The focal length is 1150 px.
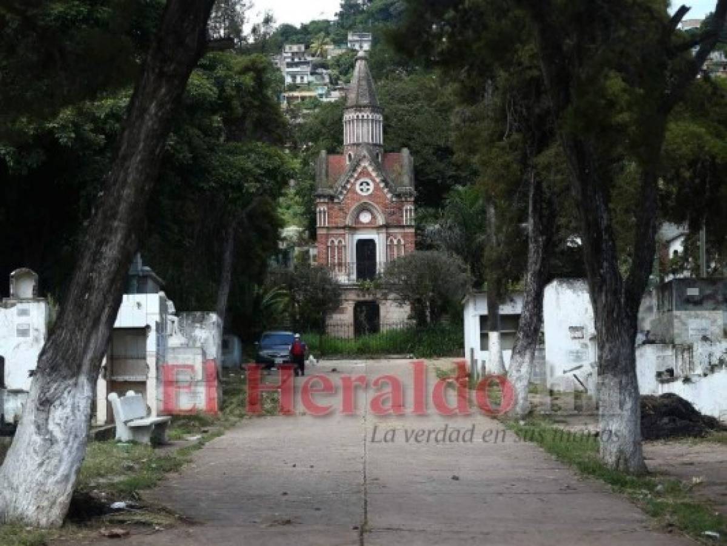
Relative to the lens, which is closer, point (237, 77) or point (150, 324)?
point (150, 324)

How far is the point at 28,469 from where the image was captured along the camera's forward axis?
920 cm

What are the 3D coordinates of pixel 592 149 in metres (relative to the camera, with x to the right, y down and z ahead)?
(2.68, -1.45, 13.48)

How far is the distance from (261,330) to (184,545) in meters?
39.2

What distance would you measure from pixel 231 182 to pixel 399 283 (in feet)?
92.3

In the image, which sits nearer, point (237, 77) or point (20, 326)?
point (20, 326)

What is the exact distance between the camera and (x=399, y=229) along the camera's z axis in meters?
69.1

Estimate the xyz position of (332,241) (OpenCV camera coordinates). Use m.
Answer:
(-1.88, -1.90, 69.81)

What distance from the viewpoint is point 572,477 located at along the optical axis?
1330 cm

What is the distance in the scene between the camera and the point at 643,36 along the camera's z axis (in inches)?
457

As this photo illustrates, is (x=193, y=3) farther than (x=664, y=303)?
No

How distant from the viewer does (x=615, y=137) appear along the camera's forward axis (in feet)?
39.7

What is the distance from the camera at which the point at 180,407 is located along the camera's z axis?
23500 millimetres

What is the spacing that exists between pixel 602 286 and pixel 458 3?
393 centimetres

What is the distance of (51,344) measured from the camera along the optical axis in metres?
9.51

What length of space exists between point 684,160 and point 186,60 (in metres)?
9.67

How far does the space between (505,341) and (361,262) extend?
3422 cm

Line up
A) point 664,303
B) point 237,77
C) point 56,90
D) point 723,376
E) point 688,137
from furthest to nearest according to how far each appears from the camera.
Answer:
point 237,77
point 664,303
point 723,376
point 688,137
point 56,90

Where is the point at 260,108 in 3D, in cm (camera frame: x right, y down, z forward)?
(-320, -511, 3562)

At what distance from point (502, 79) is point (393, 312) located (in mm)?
41930

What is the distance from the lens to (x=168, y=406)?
74.8 feet

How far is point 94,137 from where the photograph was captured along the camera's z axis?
25.8 meters

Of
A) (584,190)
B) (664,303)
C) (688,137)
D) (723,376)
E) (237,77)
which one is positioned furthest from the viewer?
(237,77)
